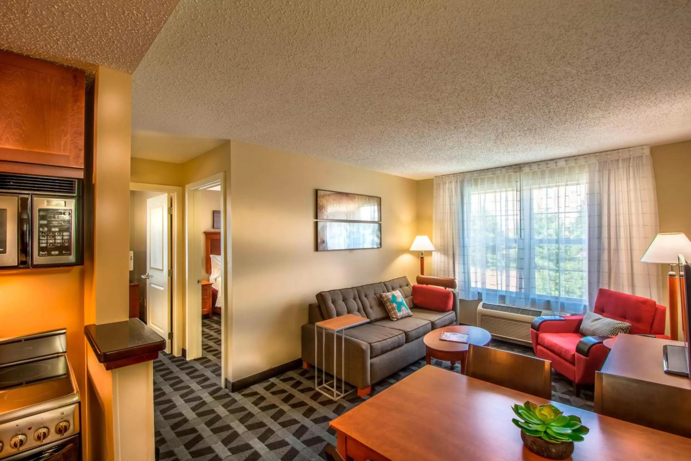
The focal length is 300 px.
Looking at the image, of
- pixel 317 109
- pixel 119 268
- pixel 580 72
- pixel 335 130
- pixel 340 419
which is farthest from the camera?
pixel 335 130

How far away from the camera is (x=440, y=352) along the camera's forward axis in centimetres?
294

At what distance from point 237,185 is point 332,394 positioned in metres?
2.28

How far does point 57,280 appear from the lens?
5.36 feet

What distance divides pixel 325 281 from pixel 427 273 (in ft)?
7.55

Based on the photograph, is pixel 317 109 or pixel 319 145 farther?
pixel 319 145

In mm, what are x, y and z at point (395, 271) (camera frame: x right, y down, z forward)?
(846, 691, 5141)

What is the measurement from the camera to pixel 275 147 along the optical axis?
11.2ft

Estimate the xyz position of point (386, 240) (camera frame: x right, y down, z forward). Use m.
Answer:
(0.67, 0.16, 4.95)

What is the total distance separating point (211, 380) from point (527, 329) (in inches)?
155

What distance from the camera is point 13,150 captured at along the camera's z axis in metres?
1.35

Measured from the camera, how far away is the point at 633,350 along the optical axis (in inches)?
81.2

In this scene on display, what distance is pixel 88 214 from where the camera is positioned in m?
1.71

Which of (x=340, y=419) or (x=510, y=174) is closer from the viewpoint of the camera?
(x=340, y=419)

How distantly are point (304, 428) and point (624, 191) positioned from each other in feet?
14.0

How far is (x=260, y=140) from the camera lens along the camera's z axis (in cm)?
313

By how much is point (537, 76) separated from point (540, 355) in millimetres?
2920

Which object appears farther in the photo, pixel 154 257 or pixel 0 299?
pixel 154 257

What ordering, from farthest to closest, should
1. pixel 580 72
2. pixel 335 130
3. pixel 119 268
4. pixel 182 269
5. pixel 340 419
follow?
1. pixel 182 269
2. pixel 335 130
3. pixel 580 72
4. pixel 119 268
5. pixel 340 419

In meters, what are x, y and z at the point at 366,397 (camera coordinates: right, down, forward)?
(0.20, 1.61, 2.94)

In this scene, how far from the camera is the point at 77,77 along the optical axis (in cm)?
156

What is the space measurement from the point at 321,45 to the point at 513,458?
1.95 metres

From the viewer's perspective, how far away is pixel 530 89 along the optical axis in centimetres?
209
